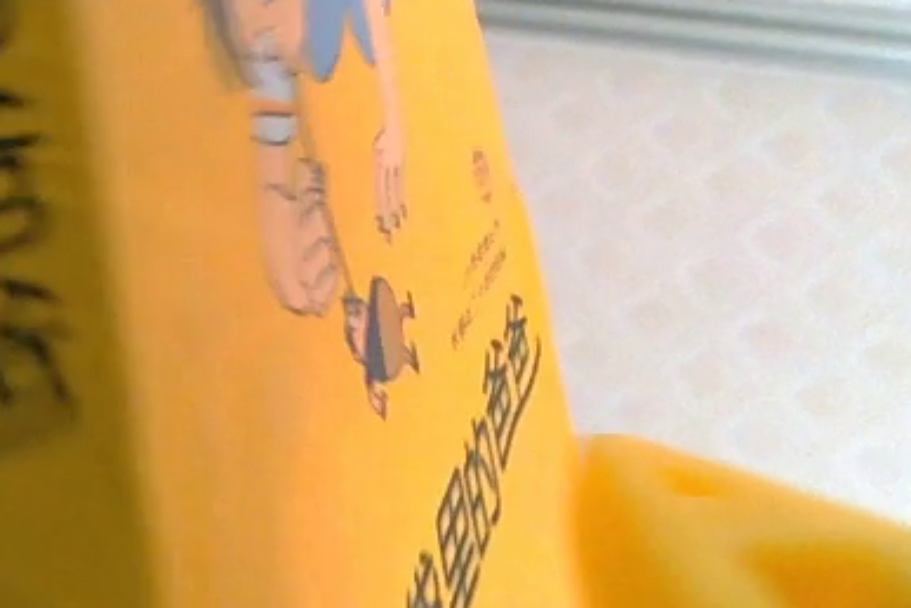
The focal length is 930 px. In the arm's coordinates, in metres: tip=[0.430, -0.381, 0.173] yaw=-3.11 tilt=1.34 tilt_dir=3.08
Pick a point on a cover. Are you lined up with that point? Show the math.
Cover: pixel (307, 338)
Going straight down, the gripper lands at: (364, 538)
Offset right in the picture ≈ -0.014 m
Offset up in the picture ≈ 0.037 m
Picture right, in the arm's axes = (cos(yaw), sin(yaw)) = (cos(-3.11), sin(-3.11)) = (-1.000, -0.032)
Picture up, in the arm's axes = (-sin(yaw), cos(yaw)) = (0.032, -1.000)
Move = offset right × picture right + offset up × picture up = -0.014 × (-1.000, -0.032) + 0.037 × (0.032, -1.000) = (0.015, -0.037) m
Target = tip + move = (0.430, -0.381) + (0.015, -0.037) = (0.445, -0.418) m
Distance to move = √(0.015² + (-0.037)²) = 0.040 m
Lined up (within 0.02 m)? 0.040 ≥ 0.02, so no
